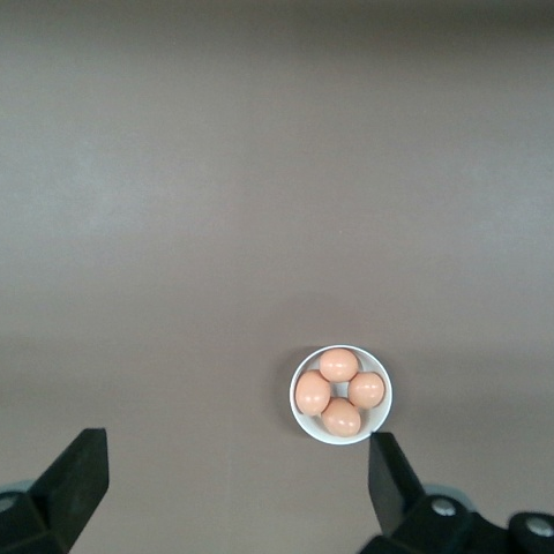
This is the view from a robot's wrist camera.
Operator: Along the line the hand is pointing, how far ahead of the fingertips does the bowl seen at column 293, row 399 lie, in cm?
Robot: 35.0 centimeters
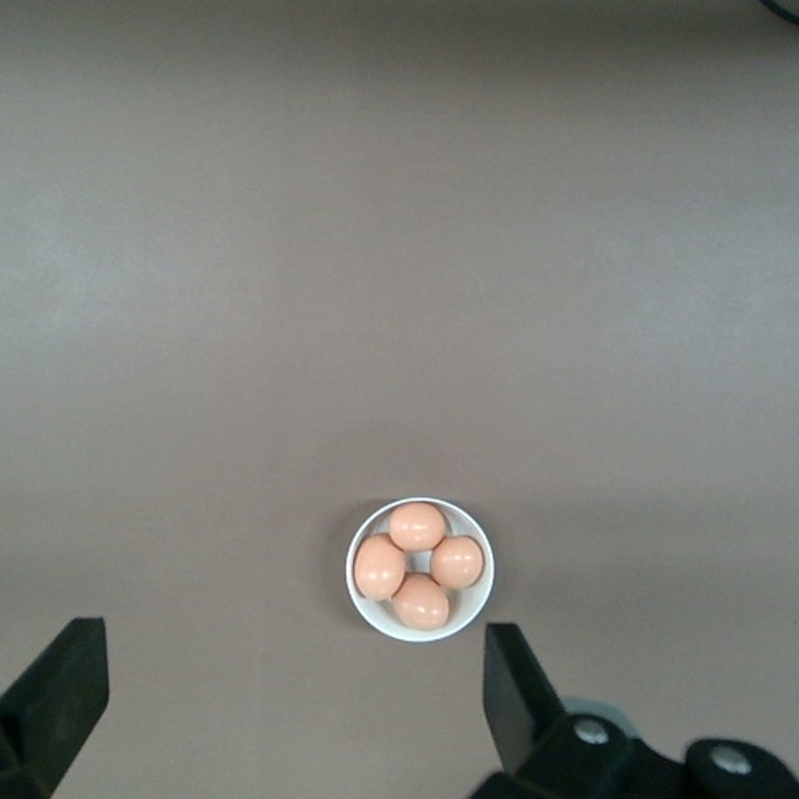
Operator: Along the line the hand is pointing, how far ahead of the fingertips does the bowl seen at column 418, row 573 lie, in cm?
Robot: 36.1 centimeters
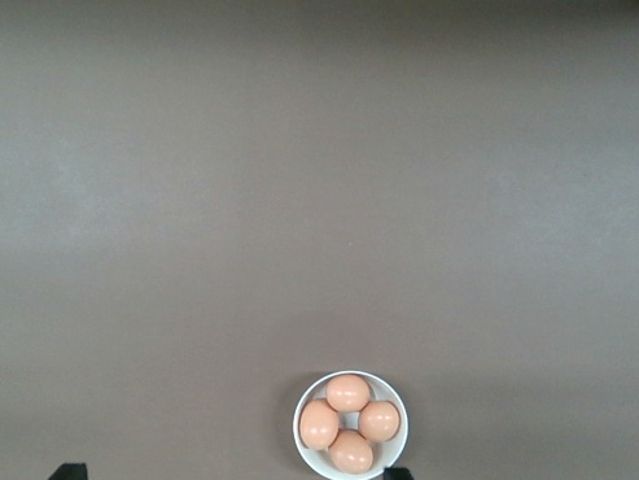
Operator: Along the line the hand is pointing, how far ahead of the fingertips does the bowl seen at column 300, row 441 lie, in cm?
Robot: 35.0 centimeters
